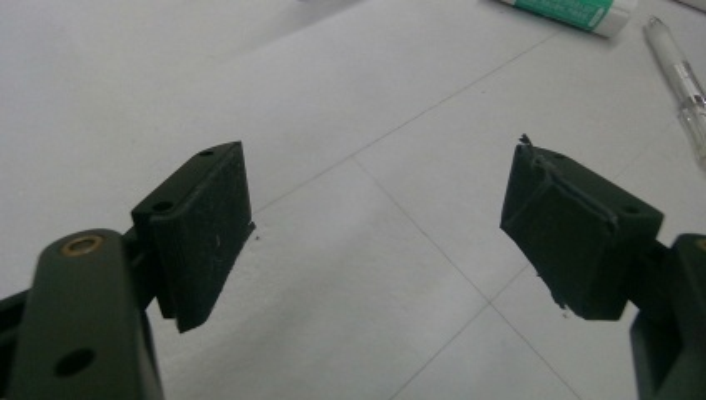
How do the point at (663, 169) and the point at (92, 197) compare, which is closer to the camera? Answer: The point at (92, 197)
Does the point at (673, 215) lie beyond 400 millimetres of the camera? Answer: No
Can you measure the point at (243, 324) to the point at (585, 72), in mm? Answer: Roughly 249 millimetres
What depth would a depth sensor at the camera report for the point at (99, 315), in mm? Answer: Roughly 55 millimetres
